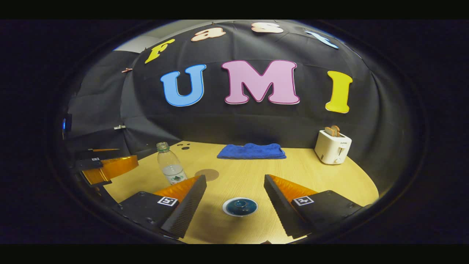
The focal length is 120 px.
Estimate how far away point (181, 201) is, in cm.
7.7
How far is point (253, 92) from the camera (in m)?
0.550
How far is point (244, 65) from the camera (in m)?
0.505
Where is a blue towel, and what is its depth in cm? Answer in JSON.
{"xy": [253, 151], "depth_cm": 61.2}
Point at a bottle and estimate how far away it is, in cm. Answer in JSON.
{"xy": [168, 161], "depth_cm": 25.8}
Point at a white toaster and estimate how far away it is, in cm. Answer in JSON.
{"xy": [332, 146], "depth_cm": 39.7}
